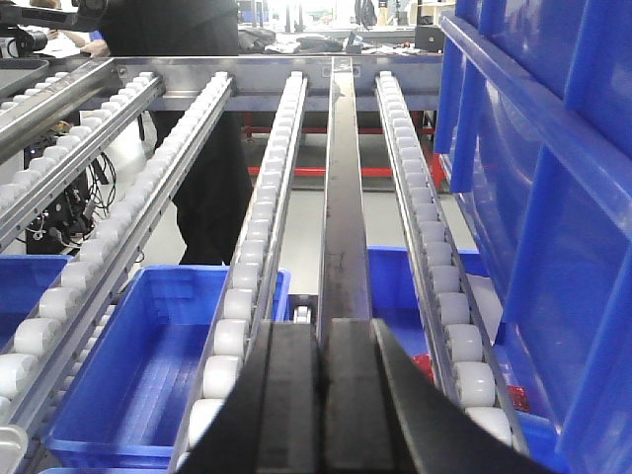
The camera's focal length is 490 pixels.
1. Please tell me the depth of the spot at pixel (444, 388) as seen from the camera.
32.9 centimetres
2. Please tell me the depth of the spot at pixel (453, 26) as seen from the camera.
45.1 centimetres
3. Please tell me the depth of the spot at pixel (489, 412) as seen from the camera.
31.6 centimetres
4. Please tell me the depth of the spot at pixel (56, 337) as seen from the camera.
37.4 centimetres
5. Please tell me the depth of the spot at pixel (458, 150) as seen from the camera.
47.8 centimetres
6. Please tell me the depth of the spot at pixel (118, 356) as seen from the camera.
88.9 centimetres
